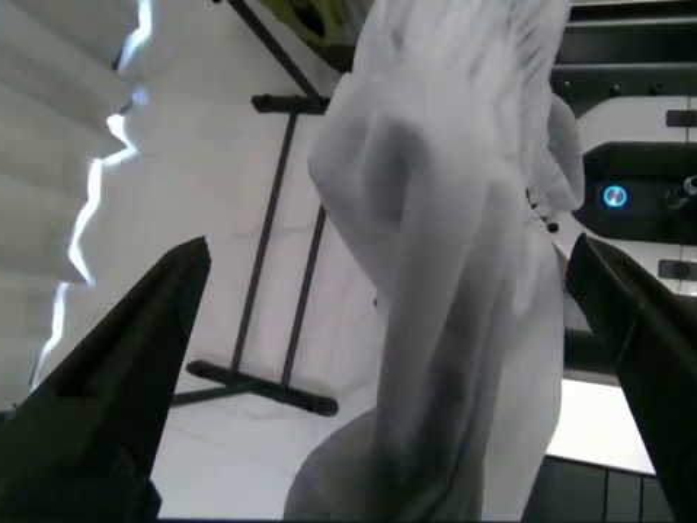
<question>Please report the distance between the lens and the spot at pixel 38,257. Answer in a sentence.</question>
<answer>From where the picture was taken, the spot at pixel 38,257 is about 128.3 centimeters away.</answer>
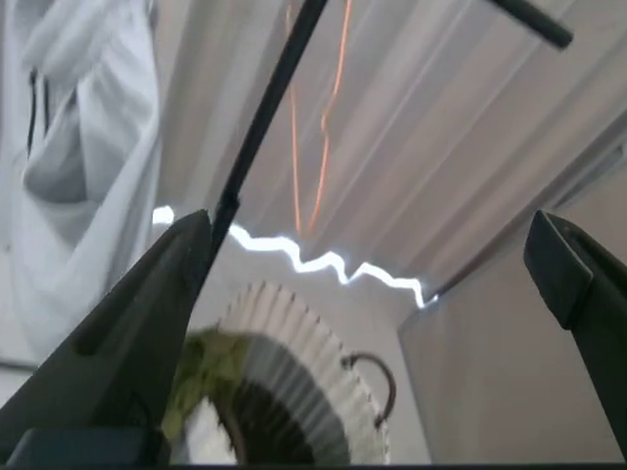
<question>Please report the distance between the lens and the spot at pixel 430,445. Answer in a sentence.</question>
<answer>From where the picture was taken, the spot at pixel 430,445 is about 133.2 centimeters away.</answer>
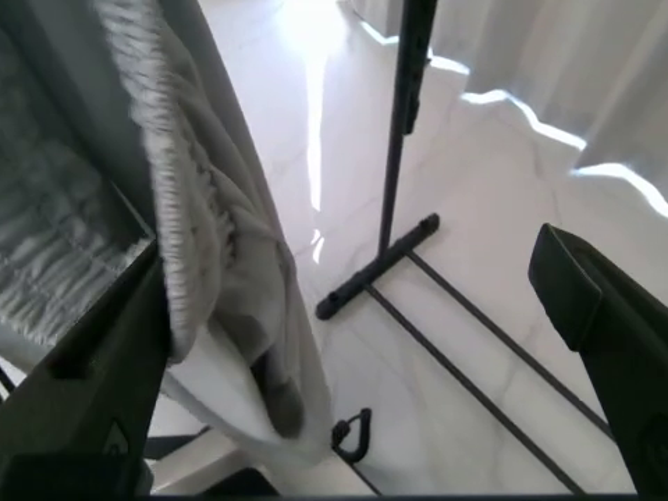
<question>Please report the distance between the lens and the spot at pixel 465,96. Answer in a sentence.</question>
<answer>From where the picture was taken, the spot at pixel 465,96 is about 141.6 centimeters away.</answer>
